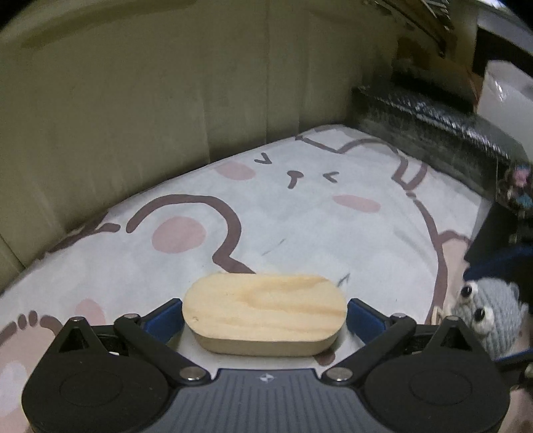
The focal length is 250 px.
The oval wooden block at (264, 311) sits 13 cm from the camera.
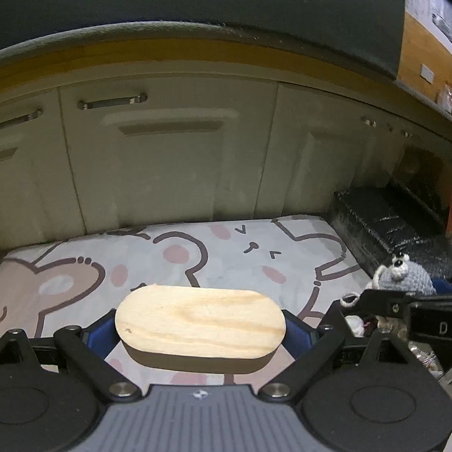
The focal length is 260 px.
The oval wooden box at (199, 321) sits 13 cm from the camera.
